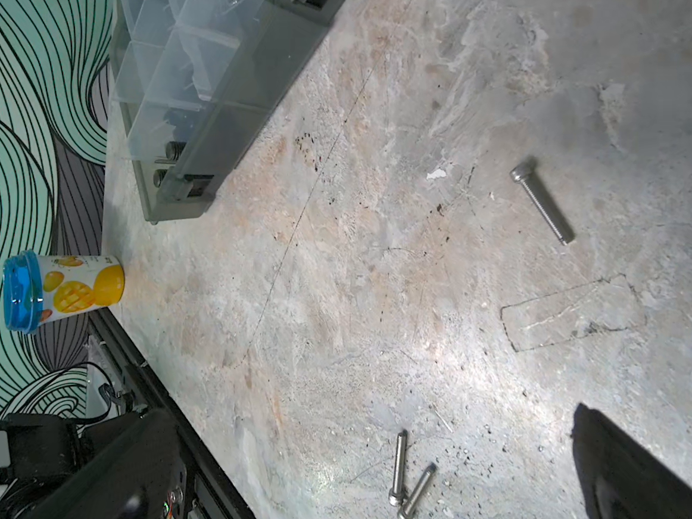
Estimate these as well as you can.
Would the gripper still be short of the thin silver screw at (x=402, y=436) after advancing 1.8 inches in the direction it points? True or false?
True.
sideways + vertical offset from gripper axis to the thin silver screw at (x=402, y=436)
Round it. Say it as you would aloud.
Right by one inch, then down by four inches.
